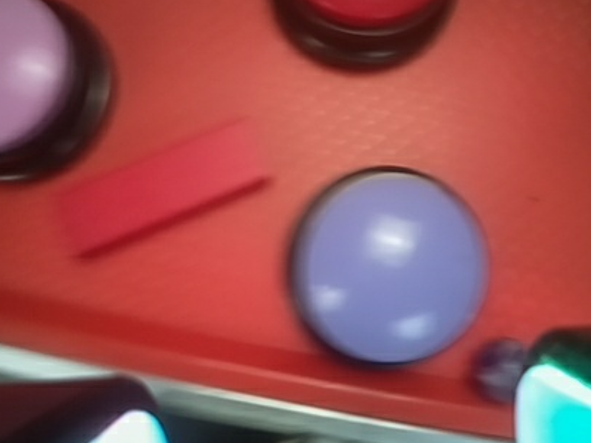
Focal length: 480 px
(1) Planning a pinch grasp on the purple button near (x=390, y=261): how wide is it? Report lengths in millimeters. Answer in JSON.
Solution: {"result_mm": 78}
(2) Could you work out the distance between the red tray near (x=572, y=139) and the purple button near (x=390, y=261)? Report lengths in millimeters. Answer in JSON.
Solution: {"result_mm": 119}
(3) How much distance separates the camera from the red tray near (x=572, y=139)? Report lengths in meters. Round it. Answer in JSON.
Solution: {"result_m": 0.23}
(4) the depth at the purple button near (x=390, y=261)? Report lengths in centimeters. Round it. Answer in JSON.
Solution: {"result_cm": 18}
